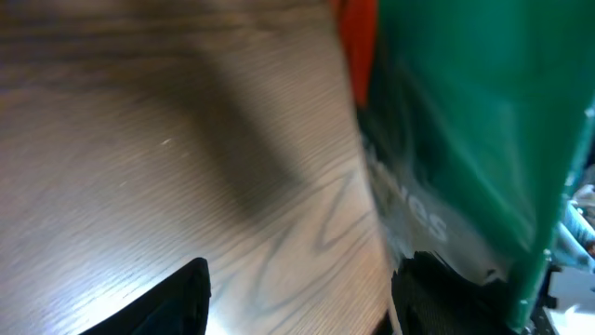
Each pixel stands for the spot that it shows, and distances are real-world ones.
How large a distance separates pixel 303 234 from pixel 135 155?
0.595ft

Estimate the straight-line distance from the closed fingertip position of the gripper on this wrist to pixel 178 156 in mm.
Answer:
184

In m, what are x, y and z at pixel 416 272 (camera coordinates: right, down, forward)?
(0.031, 0.028, 0.082)

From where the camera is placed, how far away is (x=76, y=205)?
0.653ft

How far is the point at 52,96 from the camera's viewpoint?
19.4 centimetres

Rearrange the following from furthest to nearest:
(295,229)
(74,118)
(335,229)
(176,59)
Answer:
(335,229) → (295,229) → (176,59) → (74,118)

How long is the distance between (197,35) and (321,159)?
0.179m

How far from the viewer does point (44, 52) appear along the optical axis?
0.193 metres

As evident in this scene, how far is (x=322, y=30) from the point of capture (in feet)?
1.202

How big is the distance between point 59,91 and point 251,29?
0.175 meters

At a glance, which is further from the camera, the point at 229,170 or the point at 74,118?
the point at 229,170

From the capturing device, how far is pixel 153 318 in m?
0.063

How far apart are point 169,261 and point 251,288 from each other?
0.274ft

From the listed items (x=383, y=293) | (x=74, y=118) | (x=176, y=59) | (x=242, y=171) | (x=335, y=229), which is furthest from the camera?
(x=383, y=293)

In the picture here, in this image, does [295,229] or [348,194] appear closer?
[295,229]

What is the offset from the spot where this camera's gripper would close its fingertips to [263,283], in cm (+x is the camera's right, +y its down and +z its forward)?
(-3.5, 7.7, 19.5)

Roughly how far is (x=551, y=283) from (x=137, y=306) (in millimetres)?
425

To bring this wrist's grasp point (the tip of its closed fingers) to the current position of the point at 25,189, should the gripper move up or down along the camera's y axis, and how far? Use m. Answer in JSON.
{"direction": "up", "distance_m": 0.021}

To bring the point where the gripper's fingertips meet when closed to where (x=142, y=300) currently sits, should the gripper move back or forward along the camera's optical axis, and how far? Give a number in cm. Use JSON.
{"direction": "back", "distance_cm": 2.9}

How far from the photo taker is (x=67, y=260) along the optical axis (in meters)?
0.194

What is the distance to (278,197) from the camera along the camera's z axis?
308 mm

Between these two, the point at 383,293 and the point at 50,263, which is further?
the point at 383,293

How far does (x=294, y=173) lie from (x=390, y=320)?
0.267 m

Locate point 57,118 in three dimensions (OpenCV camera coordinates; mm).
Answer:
(-159, -33, 195)

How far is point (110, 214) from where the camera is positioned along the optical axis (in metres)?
0.211

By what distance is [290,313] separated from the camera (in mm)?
309

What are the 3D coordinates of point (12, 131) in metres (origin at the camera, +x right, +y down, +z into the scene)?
(-0.174, -0.022, 0.181)
